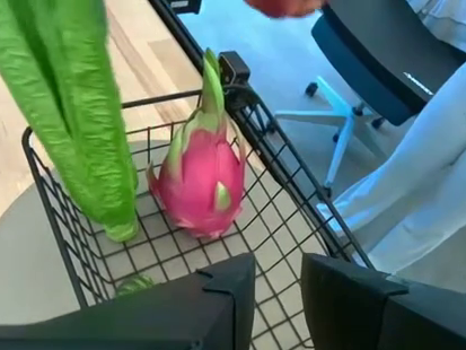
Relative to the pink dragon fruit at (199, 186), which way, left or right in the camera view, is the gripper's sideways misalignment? Right.
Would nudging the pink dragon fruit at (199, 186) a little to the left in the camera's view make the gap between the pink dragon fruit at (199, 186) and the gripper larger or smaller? Larger.
